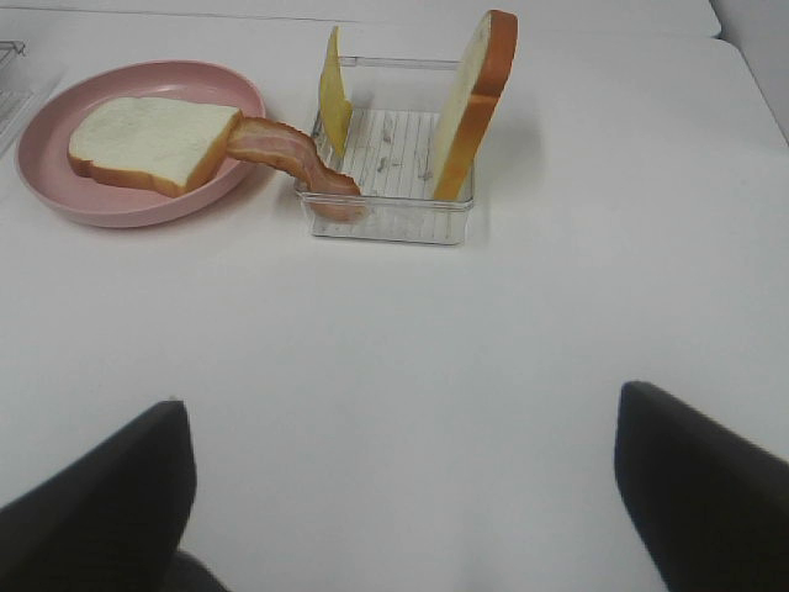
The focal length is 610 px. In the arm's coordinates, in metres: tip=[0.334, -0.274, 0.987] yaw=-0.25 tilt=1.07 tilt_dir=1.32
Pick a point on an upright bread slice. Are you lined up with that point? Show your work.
Upright bread slice: at (470, 111)
Where the gripper would land if lowered vertically: below the image
Offset right in the image ≈ 0.056 m
Offset up in the image ≈ 0.300 m
Image right, in the arm's axes = (cos(yaw), sin(yaw)) = (cos(-0.25), sin(-0.25)) = (0.969, -0.247)
Image up, in the arm's axes = (-sin(yaw), cos(yaw)) = (0.247, 0.969)
Move = offset right · image right + offset up · image up = 0.056 · (0.969, -0.247) + 0.300 · (0.247, 0.969) = (0.128, 0.277) m
Target = tip + move = (0.334, -0.274) + (0.128, 0.277) = (0.462, 0.003) m
Distance to move = √(0.128² + 0.277²) = 0.305 m
Lined up (within 0.02 m)? 0.305 ≥ 0.02, so no
